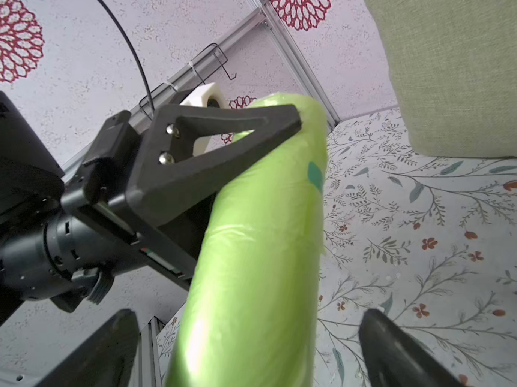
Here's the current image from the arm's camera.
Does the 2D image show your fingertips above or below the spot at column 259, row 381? above
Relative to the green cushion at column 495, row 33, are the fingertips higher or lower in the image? lower
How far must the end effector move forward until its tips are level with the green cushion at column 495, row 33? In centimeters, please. about 18.8 centimeters
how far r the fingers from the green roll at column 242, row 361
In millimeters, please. about 19 millimeters
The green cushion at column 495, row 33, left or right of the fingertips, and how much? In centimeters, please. 21.3 centimeters right
